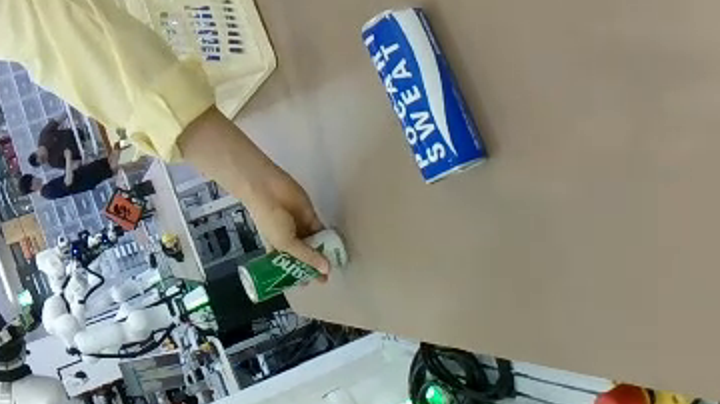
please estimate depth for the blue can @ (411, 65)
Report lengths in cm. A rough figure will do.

Around 51 centimetres.

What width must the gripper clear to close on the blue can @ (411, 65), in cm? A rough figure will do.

Around 5 centimetres.

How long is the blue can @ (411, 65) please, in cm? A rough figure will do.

Around 13 centimetres.

